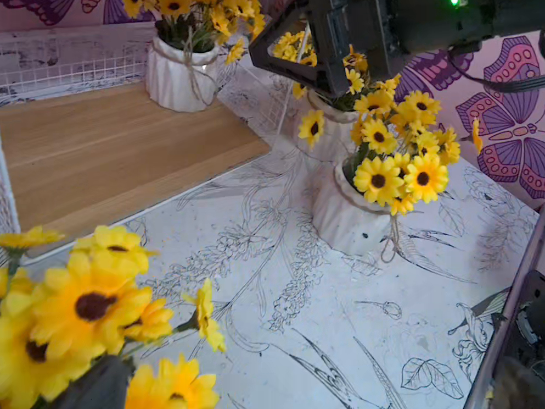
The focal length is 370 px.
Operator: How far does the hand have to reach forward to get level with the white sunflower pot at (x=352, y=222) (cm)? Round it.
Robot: 27
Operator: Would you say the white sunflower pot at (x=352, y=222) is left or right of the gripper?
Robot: right
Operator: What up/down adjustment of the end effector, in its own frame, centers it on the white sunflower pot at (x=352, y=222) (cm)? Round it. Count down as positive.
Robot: 14
